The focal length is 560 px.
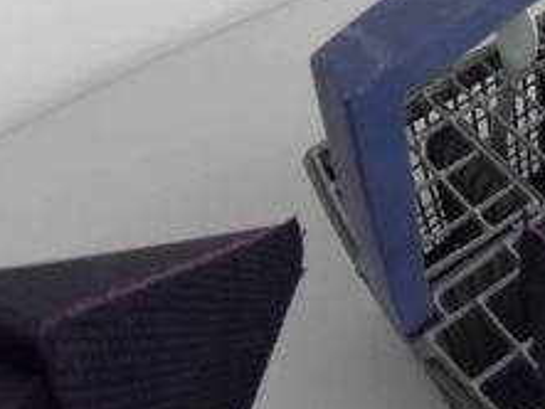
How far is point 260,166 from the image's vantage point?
38.4 centimetres

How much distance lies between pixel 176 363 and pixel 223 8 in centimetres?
47.4

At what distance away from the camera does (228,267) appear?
8.6 cm

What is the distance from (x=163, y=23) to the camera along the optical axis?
50.2cm

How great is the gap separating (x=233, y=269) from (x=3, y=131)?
0.555 meters

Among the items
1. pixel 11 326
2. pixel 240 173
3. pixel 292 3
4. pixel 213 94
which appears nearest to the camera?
pixel 11 326

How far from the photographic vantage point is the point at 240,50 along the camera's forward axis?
47.5cm

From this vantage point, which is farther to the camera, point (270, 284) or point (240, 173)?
point (240, 173)

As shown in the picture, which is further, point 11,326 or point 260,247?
point 260,247

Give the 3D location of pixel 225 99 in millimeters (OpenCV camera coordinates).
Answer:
(-39, -81, 440)

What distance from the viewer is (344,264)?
0.314 meters

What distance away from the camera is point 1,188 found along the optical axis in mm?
492

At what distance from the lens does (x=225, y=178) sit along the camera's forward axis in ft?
1.275

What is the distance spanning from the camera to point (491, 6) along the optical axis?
85 mm

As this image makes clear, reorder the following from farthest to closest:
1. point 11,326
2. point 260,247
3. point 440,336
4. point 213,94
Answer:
1. point 213,94
2. point 440,336
3. point 260,247
4. point 11,326

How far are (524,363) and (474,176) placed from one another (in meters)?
0.066

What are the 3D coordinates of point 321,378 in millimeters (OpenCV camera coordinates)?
(21, 90, 281)

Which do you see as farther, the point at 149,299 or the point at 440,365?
the point at 440,365

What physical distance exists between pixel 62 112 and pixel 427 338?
47.1cm

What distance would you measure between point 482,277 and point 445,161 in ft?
0.170

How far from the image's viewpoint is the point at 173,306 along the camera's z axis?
0.237 ft

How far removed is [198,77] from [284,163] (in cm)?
14.4

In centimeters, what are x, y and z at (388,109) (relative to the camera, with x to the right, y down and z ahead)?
(2.0, -1.6, 9.3)
